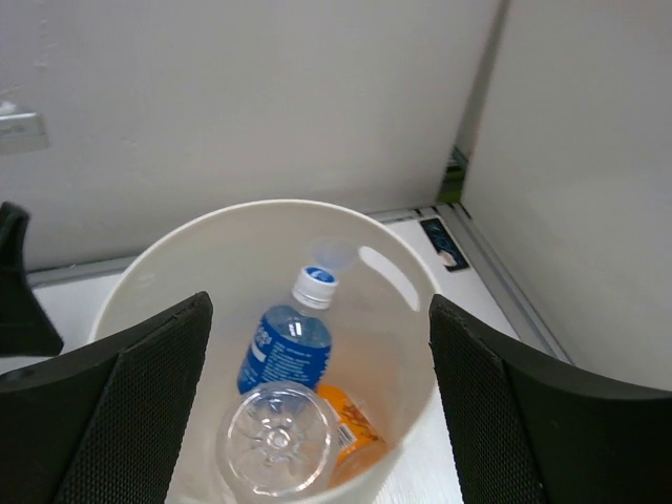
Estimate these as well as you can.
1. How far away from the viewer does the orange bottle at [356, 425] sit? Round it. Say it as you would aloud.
thirty-four centimetres
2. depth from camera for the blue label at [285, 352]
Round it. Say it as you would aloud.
thirty centimetres
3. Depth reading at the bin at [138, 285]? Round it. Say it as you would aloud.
twenty-five centimetres
